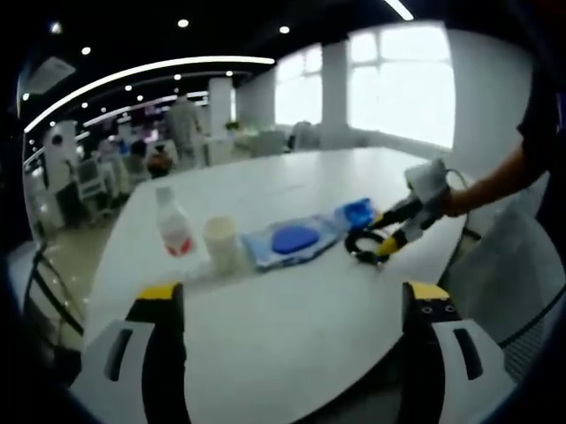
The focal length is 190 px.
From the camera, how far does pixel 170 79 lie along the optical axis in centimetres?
355.3

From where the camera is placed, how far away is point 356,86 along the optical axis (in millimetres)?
2401

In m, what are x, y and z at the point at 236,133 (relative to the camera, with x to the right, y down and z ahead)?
(-1.009, -1.385, 3.241)

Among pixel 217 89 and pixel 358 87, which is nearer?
pixel 358 87

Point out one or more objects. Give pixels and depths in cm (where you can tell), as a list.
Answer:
- clear bottle [174,228]
- coiled black cable [364,246]
- small blue packet [358,213]: 47.2 cm
- pale paper cup [223,245]: 28.8 cm

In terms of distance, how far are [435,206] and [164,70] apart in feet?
19.03

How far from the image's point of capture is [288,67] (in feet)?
11.54

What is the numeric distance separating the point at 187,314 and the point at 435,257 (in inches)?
19.81

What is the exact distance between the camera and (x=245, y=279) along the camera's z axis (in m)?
0.31

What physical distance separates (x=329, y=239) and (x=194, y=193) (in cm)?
53.7

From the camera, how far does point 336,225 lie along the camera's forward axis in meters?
0.42

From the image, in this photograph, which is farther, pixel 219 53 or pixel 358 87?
pixel 219 53

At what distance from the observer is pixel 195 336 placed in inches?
7.56

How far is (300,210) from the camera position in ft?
1.77

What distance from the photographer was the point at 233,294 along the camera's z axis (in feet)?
0.90

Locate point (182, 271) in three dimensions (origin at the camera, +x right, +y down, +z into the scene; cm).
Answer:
(-20.9, 12.4, 30.7)

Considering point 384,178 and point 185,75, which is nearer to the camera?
point 384,178

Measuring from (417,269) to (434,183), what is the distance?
177mm
